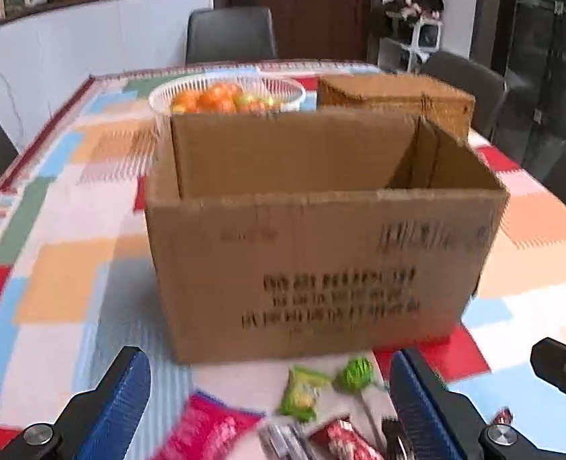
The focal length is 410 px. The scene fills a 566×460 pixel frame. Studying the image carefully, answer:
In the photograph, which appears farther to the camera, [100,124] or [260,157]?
[100,124]

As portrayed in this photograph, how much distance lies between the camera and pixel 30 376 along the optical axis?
0.924 feet

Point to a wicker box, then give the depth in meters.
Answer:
(398,99), 0.602 meters

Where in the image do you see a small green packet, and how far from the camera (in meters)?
(299, 389), 0.278 meters

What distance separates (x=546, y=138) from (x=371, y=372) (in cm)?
173.8

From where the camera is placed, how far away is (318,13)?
7.565 feet

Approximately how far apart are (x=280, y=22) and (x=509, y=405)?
247.9cm

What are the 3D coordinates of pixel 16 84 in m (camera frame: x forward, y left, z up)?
(1.436, 1.141, 0.643)

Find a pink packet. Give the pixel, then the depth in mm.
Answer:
(199, 445), 226 mm

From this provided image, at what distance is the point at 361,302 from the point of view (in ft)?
0.92

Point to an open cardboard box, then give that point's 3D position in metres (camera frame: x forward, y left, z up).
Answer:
[321, 247], at (0.245, -0.023, -0.010)

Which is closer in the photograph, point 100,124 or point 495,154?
point 495,154

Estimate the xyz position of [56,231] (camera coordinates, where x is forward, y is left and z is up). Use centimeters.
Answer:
(44.9, 27.5, 0.0)

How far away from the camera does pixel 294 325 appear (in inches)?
11.28

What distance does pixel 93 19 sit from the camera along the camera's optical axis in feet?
5.46

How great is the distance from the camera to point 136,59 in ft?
6.00

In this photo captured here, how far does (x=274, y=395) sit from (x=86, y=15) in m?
2.02

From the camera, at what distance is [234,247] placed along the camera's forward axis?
0.24 m

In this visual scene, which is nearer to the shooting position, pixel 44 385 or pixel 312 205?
pixel 312 205

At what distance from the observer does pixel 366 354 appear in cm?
31.9

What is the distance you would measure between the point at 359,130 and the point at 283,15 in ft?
7.47

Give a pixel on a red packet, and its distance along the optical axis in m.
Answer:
[349, 452], 0.234 m
